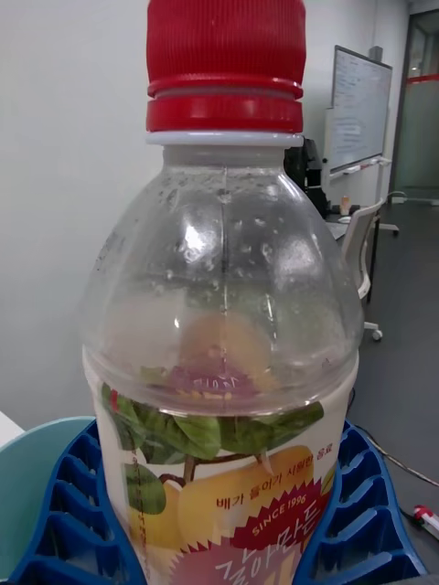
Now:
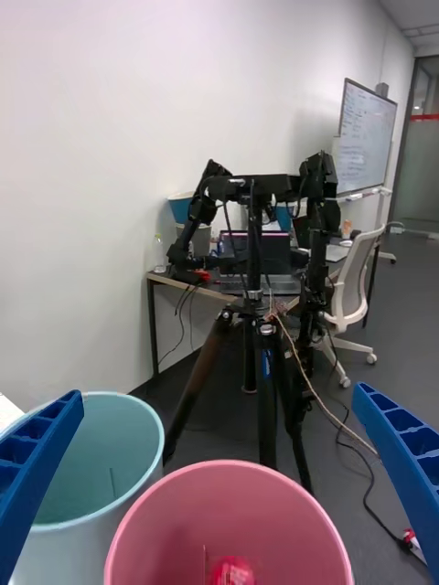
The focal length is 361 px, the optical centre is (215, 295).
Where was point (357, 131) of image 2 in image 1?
[350, 100]
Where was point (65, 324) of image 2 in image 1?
[64, 325]
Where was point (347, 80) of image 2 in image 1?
[337, 48]
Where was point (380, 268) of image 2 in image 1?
[381, 241]
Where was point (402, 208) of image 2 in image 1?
[403, 177]
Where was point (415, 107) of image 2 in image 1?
[412, 68]
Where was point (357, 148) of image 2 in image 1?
[351, 119]
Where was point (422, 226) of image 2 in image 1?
[425, 193]
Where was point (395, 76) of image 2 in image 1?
[389, 37]
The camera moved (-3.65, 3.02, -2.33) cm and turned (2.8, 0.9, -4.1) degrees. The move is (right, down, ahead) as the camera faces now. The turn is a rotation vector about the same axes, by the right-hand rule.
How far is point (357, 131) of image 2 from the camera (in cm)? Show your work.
Match in image 1: (350, 100)
Lens distortion: small
Corrected for the turn = (350, 100) rotated by (-2.8, -0.9, 4.1) degrees = (353, 133)
Parallax in x = 353 − 357 = -4 px, too small to triangulate
Depth ≈ 317.2 cm
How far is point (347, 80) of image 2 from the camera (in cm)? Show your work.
Match in image 1: (337, 48)
Lens distortion: too large to triangulate
Depth ≈ 279.0 cm
